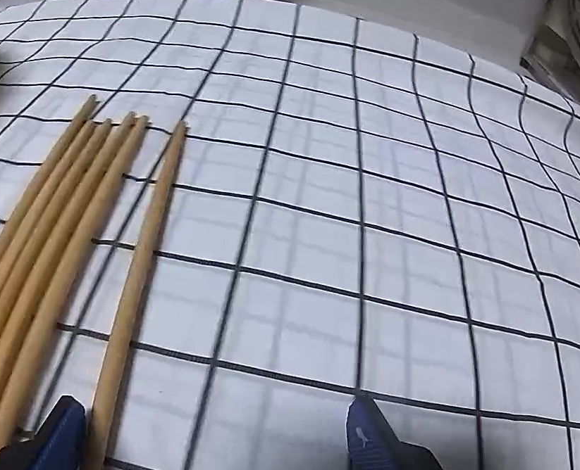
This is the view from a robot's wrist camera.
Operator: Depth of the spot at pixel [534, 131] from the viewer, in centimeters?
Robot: It's roughly 30.6 centimeters from the lens.
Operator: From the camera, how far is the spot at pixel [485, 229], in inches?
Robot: About 8.0 inches from the camera.
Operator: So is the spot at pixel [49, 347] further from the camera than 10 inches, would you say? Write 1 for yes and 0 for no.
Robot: 0
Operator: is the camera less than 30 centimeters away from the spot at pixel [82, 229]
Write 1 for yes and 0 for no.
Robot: 1
